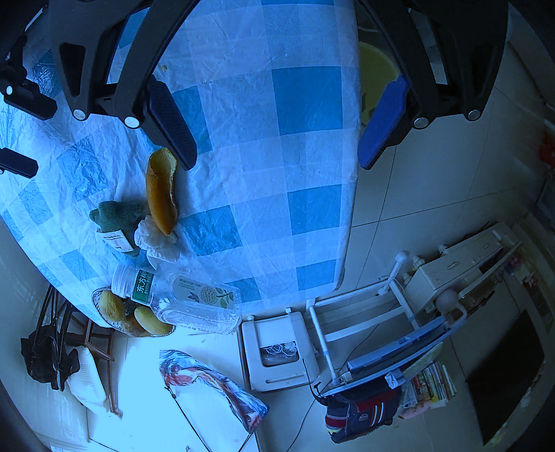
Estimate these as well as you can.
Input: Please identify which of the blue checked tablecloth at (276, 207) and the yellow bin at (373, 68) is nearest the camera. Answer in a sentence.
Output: For the blue checked tablecloth at (276, 207) versus the yellow bin at (373, 68), closer to the camera is the blue checked tablecloth.
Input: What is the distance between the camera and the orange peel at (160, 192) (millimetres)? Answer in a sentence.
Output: The camera sees the orange peel at (160, 192) at a depth of 157 mm.
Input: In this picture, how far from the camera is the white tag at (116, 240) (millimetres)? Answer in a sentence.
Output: The image puts the white tag at (116, 240) at a depth of 165 mm.
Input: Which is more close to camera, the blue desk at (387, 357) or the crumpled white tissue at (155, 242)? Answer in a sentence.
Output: Between the crumpled white tissue at (155, 242) and the blue desk at (387, 357), the nearer to the camera turns out to be the crumpled white tissue.
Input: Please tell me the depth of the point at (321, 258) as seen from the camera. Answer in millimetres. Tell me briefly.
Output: The point at (321, 258) is at a depth of 272 mm.
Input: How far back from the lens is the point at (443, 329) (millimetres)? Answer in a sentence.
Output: Looking through the camera, the point at (443, 329) is about 747 mm away.
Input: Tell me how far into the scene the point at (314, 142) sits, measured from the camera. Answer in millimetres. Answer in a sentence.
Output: Measured from the camera, the point at (314, 142) is 172 mm away.
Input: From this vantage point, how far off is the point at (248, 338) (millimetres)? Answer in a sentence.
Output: The image puts the point at (248, 338) at a depth of 1069 mm.
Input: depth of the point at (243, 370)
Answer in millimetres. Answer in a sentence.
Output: Along the camera's viewing axis, the point at (243, 370) is 928 mm out.
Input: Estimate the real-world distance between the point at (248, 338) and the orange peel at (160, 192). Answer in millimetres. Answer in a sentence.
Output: The distance from the point at (248, 338) to the orange peel at (160, 192) is 1125 mm.
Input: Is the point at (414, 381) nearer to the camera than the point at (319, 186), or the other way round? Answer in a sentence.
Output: Between the point at (319, 186) and the point at (414, 381), the one more in the foreground is the point at (319, 186).
